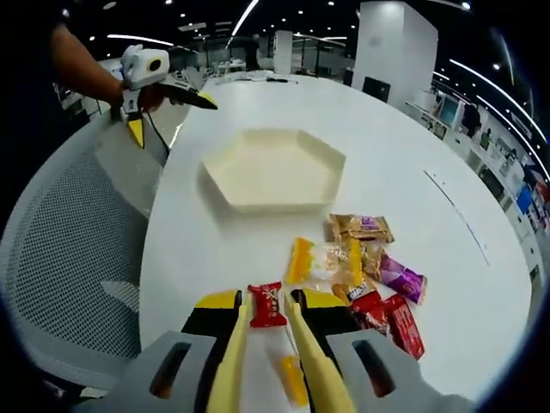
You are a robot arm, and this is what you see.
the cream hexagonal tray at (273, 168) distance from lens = 28 cm
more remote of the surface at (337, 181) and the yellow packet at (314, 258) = the surface at (337, 181)
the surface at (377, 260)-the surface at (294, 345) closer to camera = the surface at (294, 345)
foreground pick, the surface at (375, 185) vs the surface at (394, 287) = the surface at (394, 287)
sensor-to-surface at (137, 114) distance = 19 cm
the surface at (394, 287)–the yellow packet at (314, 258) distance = 10 cm
